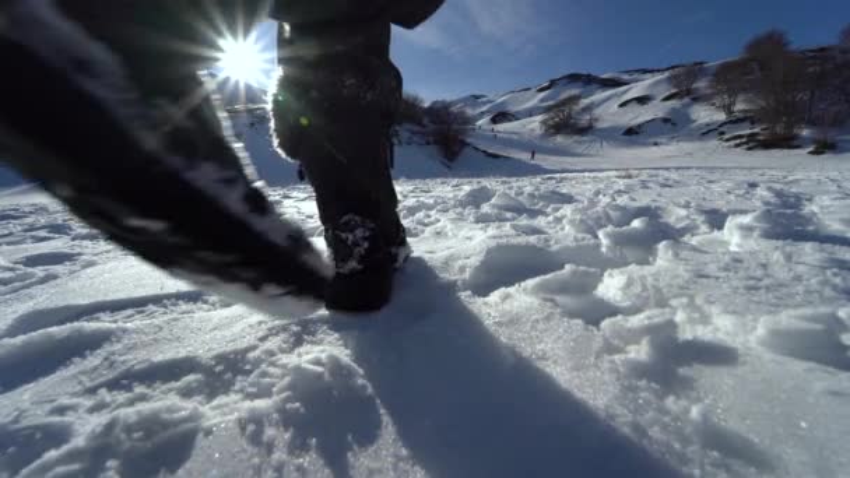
Question: How far away does the black hiking boot @ (359, 267) sit from the point where this was shot?
(A) 164 centimeters
(B) 100 centimeters
(C) 37 centimeters
(D) 61 centimeters
Answer: (B) 100 centimeters

